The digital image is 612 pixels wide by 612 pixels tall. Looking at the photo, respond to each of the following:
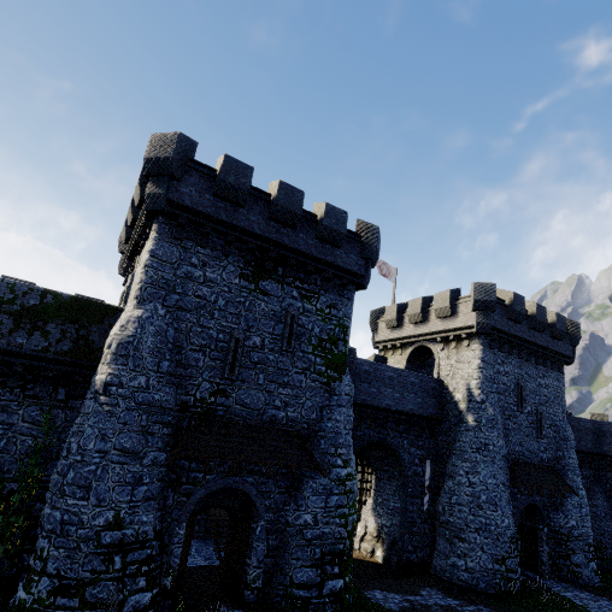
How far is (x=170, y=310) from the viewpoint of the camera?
14749 millimetres

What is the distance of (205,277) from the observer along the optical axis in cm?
1570

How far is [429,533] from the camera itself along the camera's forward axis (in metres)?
23.2

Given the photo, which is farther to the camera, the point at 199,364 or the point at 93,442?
the point at 199,364

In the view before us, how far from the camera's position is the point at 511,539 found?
20568 millimetres

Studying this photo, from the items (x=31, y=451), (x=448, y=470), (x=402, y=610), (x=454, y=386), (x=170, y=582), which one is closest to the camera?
(x=170, y=582)

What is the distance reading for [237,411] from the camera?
50.2 feet

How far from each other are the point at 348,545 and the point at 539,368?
1906cm

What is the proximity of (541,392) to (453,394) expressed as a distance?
22.8 feet

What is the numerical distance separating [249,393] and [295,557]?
21.7 ft

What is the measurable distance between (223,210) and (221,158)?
227 centimetres

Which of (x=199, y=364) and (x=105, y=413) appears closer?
(x=105, y=413)

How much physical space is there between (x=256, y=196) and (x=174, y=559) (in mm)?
14248

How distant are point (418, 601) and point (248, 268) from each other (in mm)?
16600

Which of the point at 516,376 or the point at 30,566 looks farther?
the point at 516,376

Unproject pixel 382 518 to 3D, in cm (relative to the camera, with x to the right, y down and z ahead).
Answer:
(481, 1332, 2374)

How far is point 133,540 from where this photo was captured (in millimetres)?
11882

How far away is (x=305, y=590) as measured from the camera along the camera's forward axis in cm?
1441

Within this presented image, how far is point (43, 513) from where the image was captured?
1182 cm

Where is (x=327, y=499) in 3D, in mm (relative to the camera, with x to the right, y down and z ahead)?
(891, 8051, 15818)

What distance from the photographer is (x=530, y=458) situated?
24.4 meters

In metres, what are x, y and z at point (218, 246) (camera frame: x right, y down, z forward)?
(-3.65, -2.49, 16.26)

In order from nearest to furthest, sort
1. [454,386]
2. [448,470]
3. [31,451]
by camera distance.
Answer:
1. [31,451]
2. [448,470]
3. [454,386]
